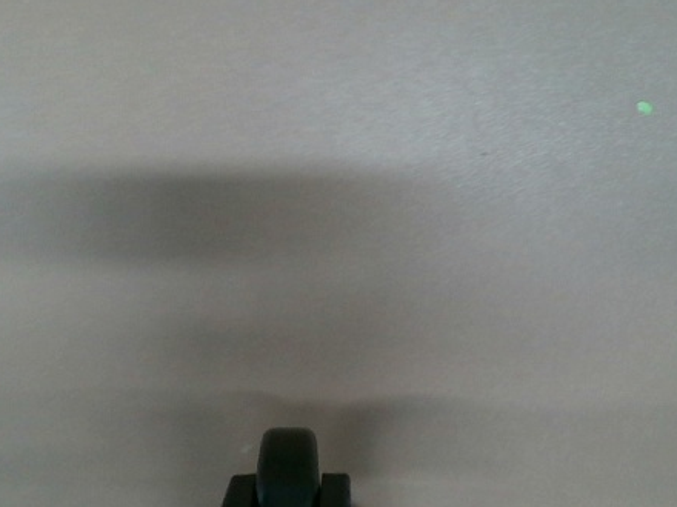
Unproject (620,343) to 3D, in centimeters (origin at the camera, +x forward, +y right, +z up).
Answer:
(20.4, 9.7, -3.1)

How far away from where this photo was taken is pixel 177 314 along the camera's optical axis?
0.674ft

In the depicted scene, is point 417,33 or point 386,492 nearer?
point 417,33

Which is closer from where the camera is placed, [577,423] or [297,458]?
[297,458]

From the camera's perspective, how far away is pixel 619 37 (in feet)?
0.63

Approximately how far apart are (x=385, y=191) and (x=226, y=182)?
0.172 ft

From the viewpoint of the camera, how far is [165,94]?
0.20 metres

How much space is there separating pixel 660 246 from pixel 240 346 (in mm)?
146

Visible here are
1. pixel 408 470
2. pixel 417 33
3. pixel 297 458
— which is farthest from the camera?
pixel 408 470

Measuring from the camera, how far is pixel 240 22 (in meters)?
0.19

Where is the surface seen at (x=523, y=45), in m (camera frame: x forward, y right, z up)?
(0.192, 0.058, 0.065)

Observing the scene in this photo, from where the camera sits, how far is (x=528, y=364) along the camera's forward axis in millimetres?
206

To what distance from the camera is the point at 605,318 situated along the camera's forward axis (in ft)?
0.67

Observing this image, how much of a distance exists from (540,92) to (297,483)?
0.14 m

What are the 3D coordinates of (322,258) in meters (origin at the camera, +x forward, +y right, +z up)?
(0.202, -0.005, -0.002)

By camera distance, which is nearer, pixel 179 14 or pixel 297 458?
pixel 297 458

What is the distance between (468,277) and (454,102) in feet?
0.19

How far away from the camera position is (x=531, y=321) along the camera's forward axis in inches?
8.02

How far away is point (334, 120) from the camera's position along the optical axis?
0.20 m

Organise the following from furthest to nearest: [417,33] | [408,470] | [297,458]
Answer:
[408,470]
[417,33]
[297,458]

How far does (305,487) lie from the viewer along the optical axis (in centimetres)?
14.4

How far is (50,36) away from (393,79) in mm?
111

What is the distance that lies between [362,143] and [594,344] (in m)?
0.10
